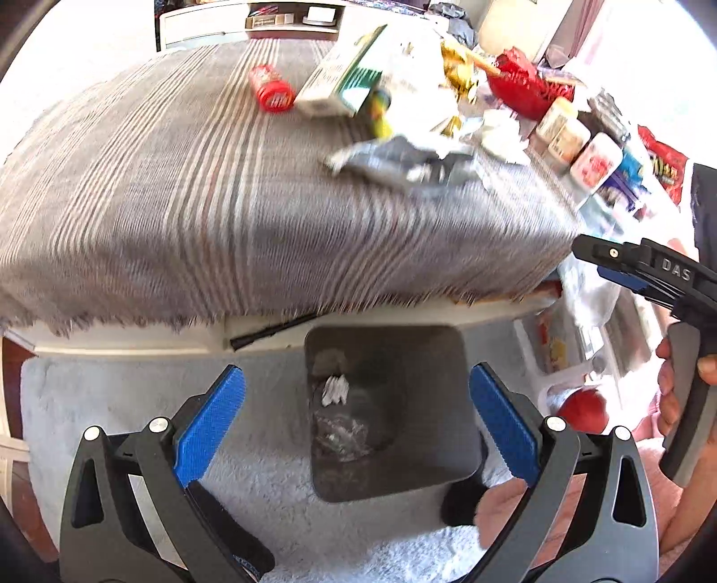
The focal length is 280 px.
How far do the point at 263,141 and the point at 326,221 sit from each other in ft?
0.315

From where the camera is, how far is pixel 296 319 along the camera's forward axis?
0.466 m

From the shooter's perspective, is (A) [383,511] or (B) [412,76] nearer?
(B) [412,76]

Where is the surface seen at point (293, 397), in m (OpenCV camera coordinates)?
(-0.119, 0.194, 0.461)

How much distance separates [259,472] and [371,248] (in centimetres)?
43.8

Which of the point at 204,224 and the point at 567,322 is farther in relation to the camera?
the point at 567,322

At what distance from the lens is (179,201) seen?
14.6 cm

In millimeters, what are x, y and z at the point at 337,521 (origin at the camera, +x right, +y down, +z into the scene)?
(-40, 421, 369)

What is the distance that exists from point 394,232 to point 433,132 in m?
0.099

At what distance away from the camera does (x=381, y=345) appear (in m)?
0.303

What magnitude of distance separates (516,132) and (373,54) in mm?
215

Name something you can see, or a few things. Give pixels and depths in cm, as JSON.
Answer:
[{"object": "dark bin", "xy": [395, 412], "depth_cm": 42.9}, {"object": "worktop", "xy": [179, 202], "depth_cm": 14.6}]

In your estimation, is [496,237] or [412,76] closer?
[412,76]

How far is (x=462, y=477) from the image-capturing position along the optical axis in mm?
246

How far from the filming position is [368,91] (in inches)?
6.91

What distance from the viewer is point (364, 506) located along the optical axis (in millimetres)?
393

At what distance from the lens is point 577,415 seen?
0.456 metres

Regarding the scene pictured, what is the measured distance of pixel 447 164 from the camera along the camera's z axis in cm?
17.5
